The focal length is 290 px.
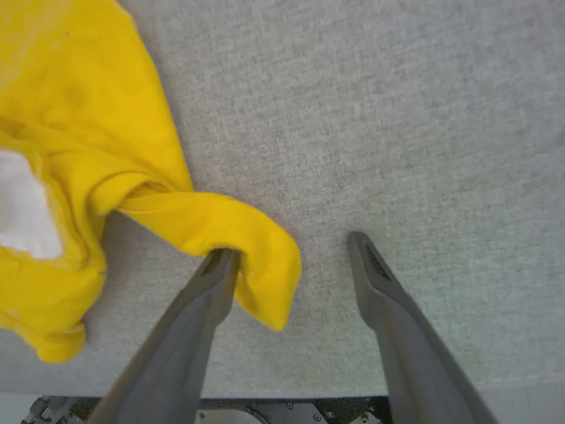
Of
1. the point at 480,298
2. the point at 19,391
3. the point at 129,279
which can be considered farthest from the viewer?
the point at 19,391

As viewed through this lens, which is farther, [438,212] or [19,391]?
[19,391]

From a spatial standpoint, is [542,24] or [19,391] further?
[19,391]

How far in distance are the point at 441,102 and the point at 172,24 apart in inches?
4.16

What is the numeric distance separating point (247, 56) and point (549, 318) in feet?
0.507

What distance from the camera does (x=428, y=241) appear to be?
0.112m

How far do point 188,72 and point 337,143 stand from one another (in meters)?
0.070

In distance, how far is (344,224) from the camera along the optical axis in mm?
119

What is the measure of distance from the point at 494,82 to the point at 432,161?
3.1cm

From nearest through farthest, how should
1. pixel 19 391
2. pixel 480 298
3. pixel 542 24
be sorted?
pixel 542 24
pixel 480 298
pixel 19 391

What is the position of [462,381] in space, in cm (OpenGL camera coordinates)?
(3.7, -3.5, -5.8)

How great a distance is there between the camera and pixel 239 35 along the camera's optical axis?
108 millimetres

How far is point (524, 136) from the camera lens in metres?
0.096

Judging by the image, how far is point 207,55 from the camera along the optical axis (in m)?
0.115

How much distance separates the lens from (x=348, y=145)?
4.29 inches

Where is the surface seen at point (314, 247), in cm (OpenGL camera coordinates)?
(1.4, -1.5, -12.4)

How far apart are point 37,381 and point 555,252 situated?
29.8 cm

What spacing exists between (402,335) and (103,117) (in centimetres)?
13.3

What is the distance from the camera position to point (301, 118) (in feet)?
0.362

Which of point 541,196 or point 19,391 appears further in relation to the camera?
point 19,391

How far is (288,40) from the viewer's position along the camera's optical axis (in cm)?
10.4

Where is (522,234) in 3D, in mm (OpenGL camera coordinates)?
(88, -8, -104)

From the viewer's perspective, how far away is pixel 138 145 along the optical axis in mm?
121
